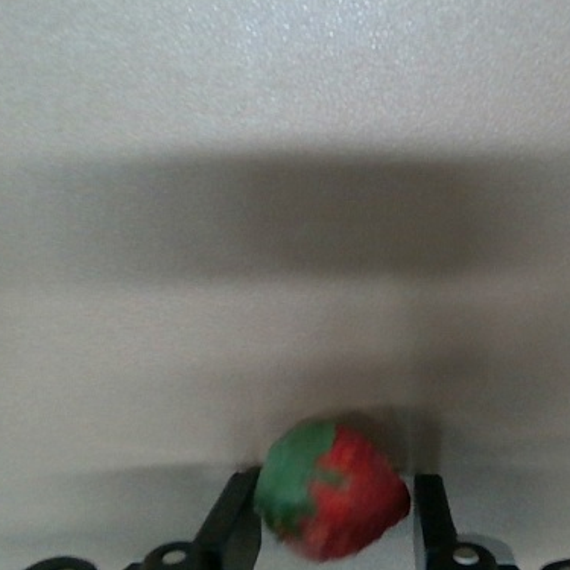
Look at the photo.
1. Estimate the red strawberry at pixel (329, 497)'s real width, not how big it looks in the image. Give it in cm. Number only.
3.0
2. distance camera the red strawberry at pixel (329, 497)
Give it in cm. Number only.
13.1
